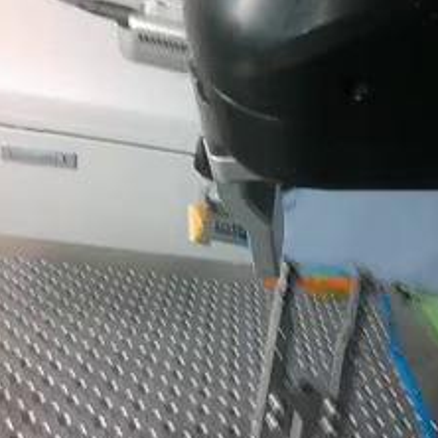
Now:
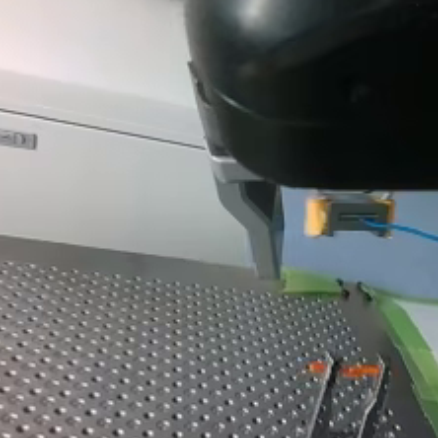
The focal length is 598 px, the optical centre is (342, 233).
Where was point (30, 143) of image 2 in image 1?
[71, 161]
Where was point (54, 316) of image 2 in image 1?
[54, 307]
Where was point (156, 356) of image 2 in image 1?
[160, 346]
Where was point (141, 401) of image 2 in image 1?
[133, 390]
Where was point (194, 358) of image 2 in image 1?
[202, 349]
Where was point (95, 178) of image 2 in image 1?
[134, 196]
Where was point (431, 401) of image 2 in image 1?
out of view
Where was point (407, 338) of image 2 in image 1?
out of view
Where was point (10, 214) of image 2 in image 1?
[52, 235]
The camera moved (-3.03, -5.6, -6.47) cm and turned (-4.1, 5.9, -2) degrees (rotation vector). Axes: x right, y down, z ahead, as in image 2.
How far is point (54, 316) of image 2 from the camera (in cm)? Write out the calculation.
Match in image 1: (54, 307)
Lens distortion: small
With the camera's turn undone = (54, 307) rotated by (4.1, -5.9, 2) degrees = (-26, 255)
Shift in x = -26 − 54 = -80 px
Pixels from centre = -26 − 342 = -368 px
Depth = (focal length × move right − pixels from centre × move ahead) / shift = (598 × (-3.03) − (-368) × (-6.47)) / (-80) = (-1811.94 − 2380.96) / (-80) = -4192.9 / (-80) = 52.4 cm
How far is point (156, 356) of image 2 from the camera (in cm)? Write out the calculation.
Match in image 1: (160, 346)
Lens distortion: small
With the camera's turn undone = (160, 346) rotated by (4.1, -5.9, 2) degrees = (89, 298)
Shift in x = 89 − 156 = -67 px
Pixels from centre = 89 − 342 = -253 px
Depth = (focal length × move right − pixels from centre × move ahead) / shift = (598 × (-3.03) − (-253) × (-6.47)) / (-67) = (-1811.94 − 1636.91) / (-67) = -3448.85 / (-67) = 51.5 cm
